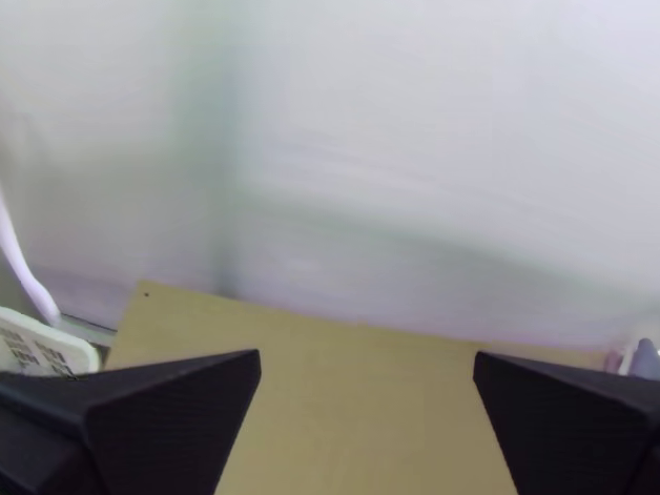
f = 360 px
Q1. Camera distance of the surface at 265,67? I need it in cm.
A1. ~37.3 centimetres.

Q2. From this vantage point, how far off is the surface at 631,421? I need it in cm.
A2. ~3.9 centimetres.

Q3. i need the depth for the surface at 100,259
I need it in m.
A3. ~0.616 metres.

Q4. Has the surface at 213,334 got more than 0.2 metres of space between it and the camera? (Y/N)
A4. Y.

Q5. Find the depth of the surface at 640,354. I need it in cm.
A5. ~54.2 centimetres.

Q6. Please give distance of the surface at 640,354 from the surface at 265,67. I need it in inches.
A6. ~34.3 inches.

